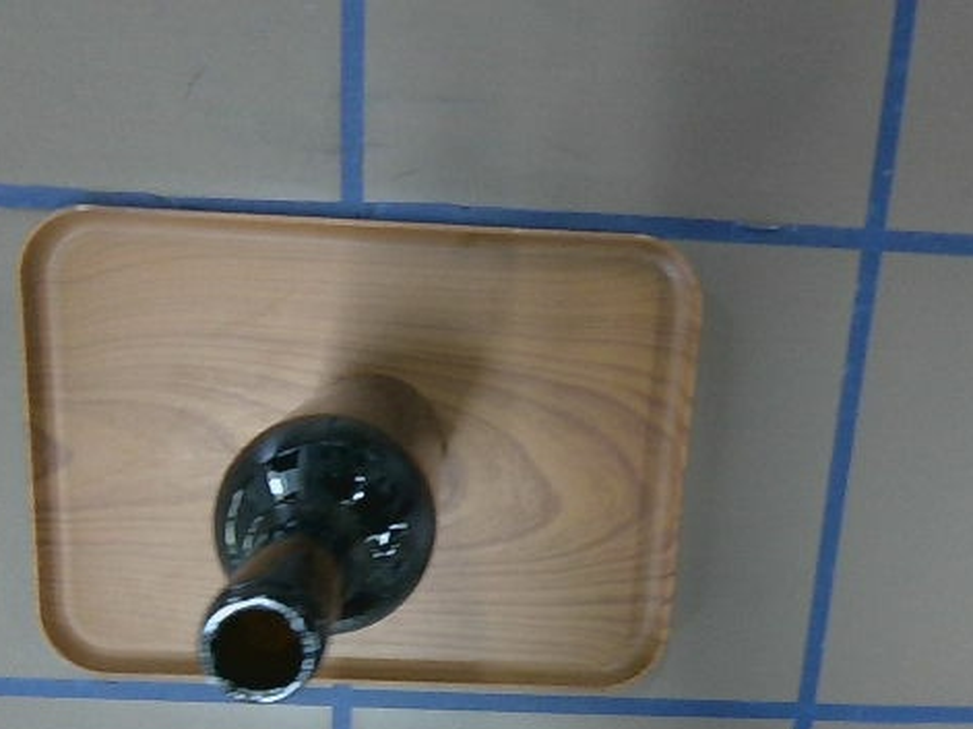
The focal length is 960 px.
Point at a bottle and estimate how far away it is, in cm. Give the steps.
Location: (325, 517)
Edge pixels: (215, 526), (431, 551)
Size in pixels = sqrt((431 - 215)**2 + (551 - 526)**2) = 217 px
Actual size ~ 6.9 cm
Distance from the camera = focal length * actual size / size in pixels = 960 * 6.9 / 217 = 30.5 cm
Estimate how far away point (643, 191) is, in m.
0.439
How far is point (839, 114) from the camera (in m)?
0.434
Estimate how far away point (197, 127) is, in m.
0.424
